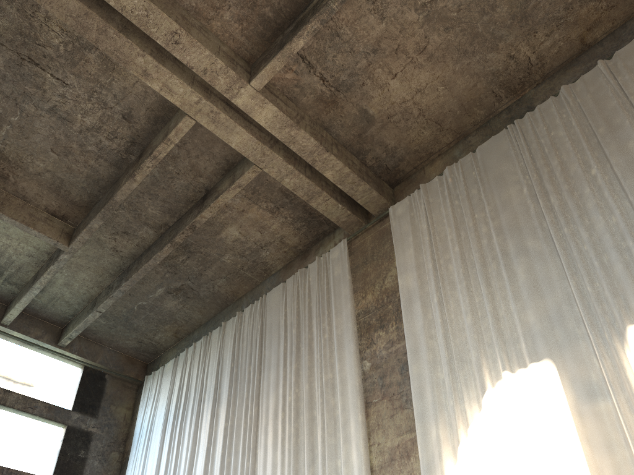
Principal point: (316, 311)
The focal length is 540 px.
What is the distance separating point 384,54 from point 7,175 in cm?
739

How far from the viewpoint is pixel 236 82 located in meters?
8.41

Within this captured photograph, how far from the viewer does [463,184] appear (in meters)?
9.04

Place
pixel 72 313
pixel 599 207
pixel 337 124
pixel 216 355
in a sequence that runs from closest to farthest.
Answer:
pixel 599 207, pixel 337 124, pixel 216 355, pixel 72 313

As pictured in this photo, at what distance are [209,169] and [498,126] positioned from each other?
5284 millimetres

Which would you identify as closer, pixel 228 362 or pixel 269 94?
pixel 269 94

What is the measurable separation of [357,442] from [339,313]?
263 centimetres

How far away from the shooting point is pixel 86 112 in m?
9.40

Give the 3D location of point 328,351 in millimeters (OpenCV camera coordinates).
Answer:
(205, 729, 9760)

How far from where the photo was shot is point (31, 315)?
45.9ft

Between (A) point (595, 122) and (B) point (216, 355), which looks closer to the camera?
(A) point (595, 122)

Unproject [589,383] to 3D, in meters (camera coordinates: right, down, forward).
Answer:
(3.07, 0.81, 6.13)

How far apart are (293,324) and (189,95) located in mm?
4627

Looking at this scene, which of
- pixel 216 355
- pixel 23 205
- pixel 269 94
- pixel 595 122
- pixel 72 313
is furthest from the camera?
pixel 72 313

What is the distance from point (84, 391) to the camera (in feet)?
47.6

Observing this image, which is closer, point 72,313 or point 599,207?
point 599,207

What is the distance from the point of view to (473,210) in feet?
28.5

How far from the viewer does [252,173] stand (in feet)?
32.1

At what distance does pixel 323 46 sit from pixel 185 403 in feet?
27.4

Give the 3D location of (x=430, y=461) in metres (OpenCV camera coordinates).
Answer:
(1.51, 2.00, 7.22)

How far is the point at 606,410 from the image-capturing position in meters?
5.89

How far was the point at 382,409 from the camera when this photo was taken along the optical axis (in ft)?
27.8

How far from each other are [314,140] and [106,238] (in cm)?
537
